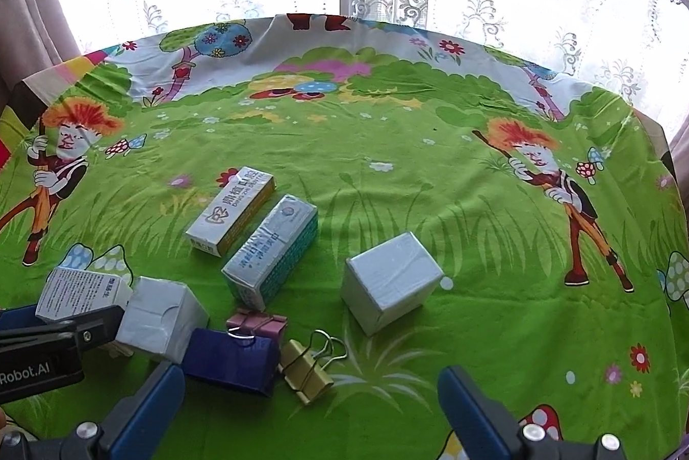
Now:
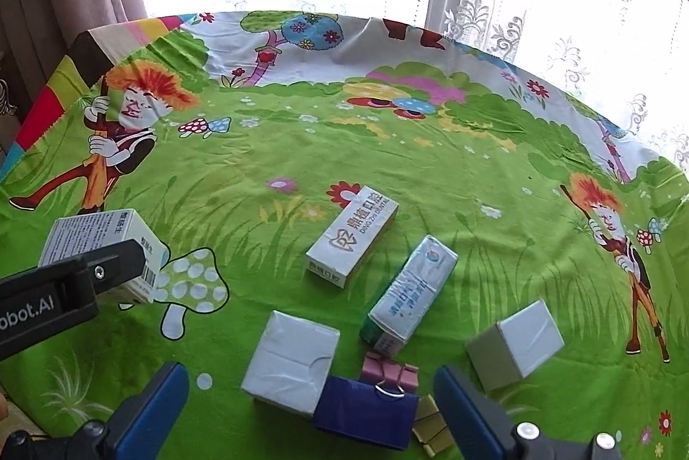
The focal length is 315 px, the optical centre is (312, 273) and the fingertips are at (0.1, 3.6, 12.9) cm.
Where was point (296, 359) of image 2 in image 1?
[153, 311]
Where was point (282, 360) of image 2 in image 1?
[143, 313]
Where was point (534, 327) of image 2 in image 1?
[397, 259]
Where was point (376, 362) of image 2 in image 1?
[244, 316]
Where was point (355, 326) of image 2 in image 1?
[228, 287]
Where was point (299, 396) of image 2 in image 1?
[153, 340]
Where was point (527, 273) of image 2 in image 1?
[420, 216]
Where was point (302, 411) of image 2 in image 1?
[156, 353]
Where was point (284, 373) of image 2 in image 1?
[144, 323]
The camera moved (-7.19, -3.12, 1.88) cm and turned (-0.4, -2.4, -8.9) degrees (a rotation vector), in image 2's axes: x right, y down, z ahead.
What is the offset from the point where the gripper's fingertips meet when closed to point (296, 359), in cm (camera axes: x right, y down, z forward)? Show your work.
In image 1: (153, 311)
Lens distortion: too large to triangulate
Estimated depth ≈ 13.3 cm
Right of the camera ≈ -0.7 cm
Down from the camera ≈ 3.8 cm
From the fingertips = (right, down, depth) - fingertips = (-0.7, 3.8, 13.3) - (0.1, 3.6, 12.9) = (-0.8, 0.2, 0.4) cm
Is that point where the fingertips would close? yes
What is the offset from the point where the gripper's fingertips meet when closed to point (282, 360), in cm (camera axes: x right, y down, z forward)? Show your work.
In image 1: (143, 313)
Lens distortion: too large to triangulate
Estimated depth ≈ 13.3 cm
Right of the camera = (x - centre x) · depth / focal length = (282 - 312) · 13.3 / 315 = -1.3 cm
Down from the camera = (y - centre y) · depth / focal length = (360 - 273) · 13.3 / 315 = 3.7 cm
From the fingertips = (right, down, depth) - fingertips = (-1.3, 3.7, 13.3) - (0.1, 3.6, 12.9) = (-1.4, 0.1, 0.4) cm
Is that point where the fingertips would close? yes
